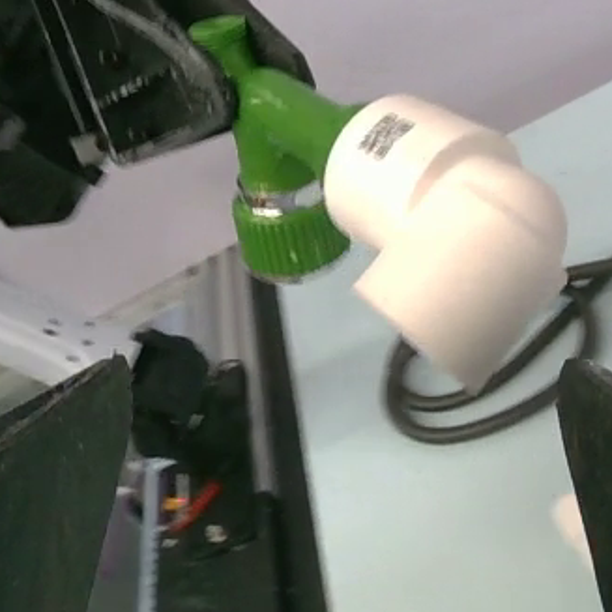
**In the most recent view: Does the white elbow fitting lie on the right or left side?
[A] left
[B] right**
[B] right

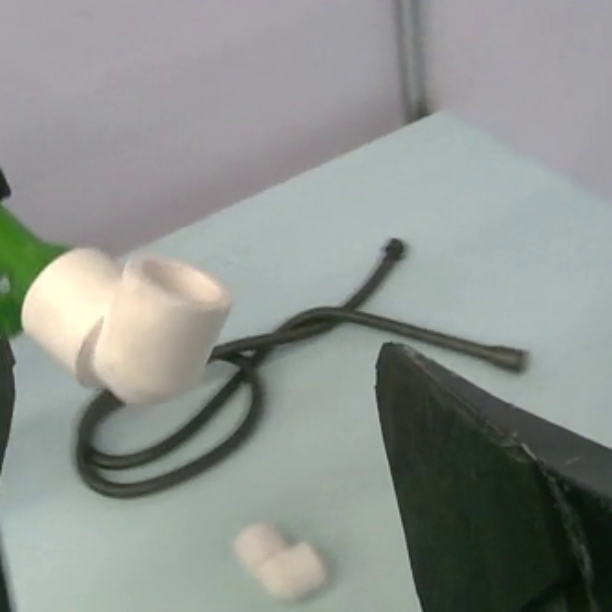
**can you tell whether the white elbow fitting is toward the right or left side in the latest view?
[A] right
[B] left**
[B] left

